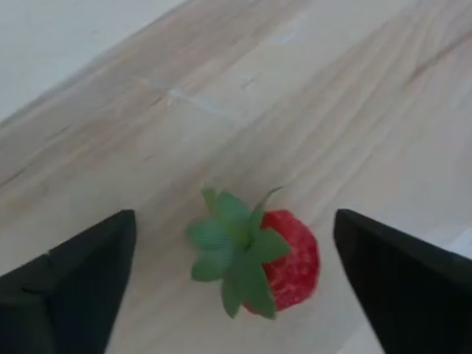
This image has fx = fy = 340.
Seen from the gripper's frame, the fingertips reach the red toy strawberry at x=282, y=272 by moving 0.5 inches to the right, 0.3 inches down and 0.5 inches back.
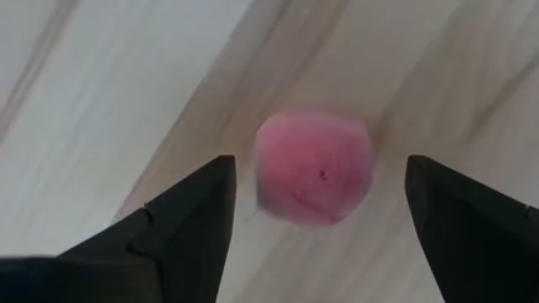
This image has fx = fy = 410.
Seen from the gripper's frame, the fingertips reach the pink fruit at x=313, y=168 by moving 0.1 inches to the left, 0.2 inches up and 0.2 inches back.
